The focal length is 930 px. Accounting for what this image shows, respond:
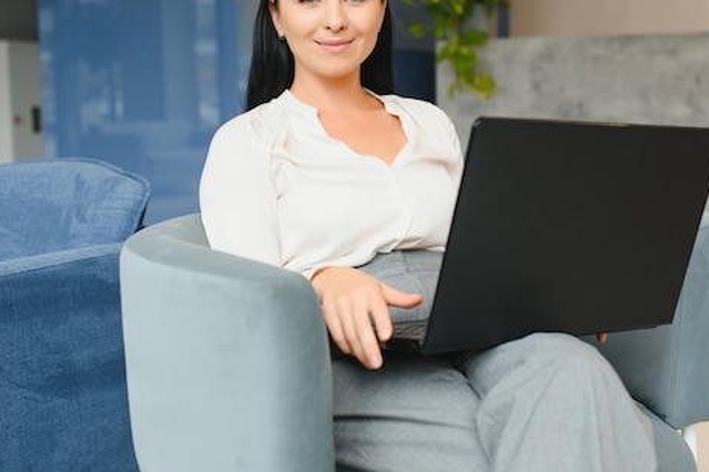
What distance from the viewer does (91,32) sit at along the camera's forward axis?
532 centimetres

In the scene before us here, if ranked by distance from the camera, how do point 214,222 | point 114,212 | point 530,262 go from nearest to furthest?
point 530,262 < point 214,222 < point 114,212

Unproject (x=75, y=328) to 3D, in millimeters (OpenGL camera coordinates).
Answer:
(-506, -169, -1718)

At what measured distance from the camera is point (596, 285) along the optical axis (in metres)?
1.18

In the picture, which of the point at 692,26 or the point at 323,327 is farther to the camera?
the point at 692,26

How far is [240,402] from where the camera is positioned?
1096 millimetres

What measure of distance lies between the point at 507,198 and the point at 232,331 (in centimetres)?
35

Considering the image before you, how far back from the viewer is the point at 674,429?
1.54 metres

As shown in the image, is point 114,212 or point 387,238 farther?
point 114,212

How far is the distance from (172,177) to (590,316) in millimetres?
4112

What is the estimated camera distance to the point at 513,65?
476 cm

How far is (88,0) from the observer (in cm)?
531

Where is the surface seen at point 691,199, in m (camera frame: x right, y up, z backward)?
(0.45, 0.05, -1.22)

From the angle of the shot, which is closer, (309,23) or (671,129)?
(671,129)

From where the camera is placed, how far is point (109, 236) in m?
1.93

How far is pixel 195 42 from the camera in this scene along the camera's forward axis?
16.3 feet

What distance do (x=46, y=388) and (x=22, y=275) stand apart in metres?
0.21

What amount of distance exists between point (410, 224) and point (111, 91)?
416 cm

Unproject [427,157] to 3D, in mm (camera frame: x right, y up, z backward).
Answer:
(124, 135, -1570)

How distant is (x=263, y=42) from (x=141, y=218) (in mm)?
514

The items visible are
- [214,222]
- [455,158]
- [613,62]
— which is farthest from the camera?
[613,62]

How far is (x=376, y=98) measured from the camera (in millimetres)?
1704

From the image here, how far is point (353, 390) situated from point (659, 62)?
3620 millimetres
